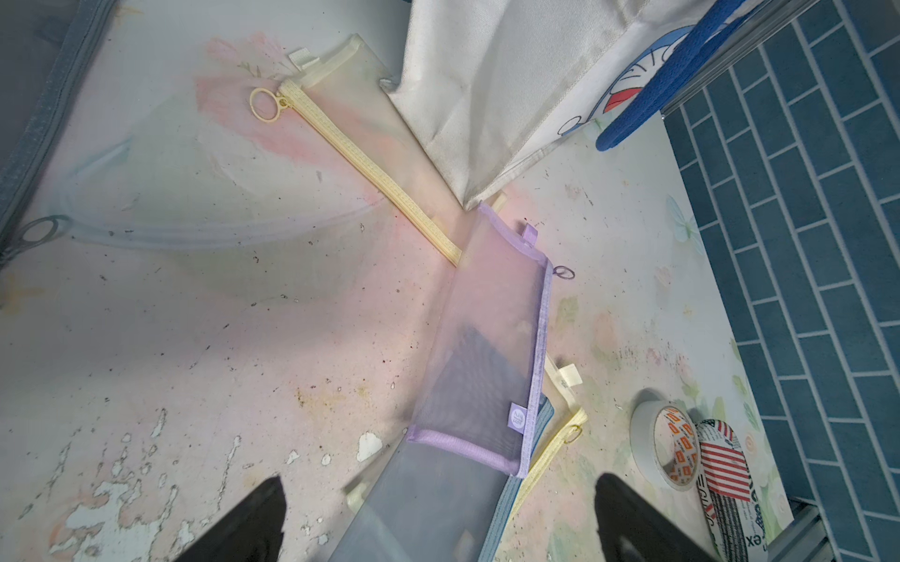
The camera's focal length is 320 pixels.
Q1. In the camera view, does sliding the lilac pouch toward the tape roll mean moving it left or right?
A1. right

Q2. If you widened the canvas to add room next to the lilac pouch on the side away from the tape roll, which edge would you extend, left or right?
A2. left

